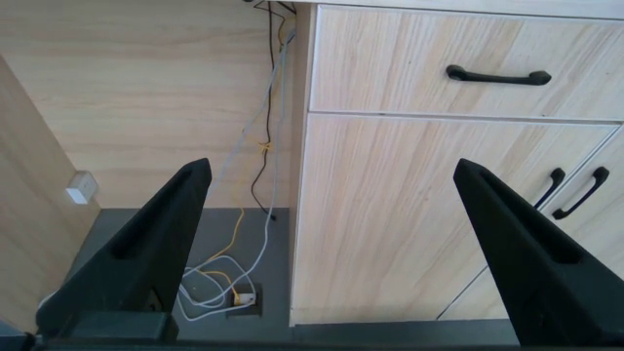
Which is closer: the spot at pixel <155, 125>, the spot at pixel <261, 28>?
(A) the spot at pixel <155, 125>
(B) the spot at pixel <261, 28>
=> B
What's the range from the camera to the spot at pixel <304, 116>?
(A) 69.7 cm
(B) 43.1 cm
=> B
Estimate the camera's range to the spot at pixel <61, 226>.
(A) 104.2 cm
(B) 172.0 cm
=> A
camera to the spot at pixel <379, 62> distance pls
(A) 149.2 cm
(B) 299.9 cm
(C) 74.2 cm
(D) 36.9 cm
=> D
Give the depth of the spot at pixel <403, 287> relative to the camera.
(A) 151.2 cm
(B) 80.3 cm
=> B
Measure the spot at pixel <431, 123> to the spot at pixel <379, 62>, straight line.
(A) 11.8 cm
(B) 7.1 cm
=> A
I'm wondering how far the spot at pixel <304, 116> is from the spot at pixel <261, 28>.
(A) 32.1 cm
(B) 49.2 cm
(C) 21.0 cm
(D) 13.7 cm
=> B
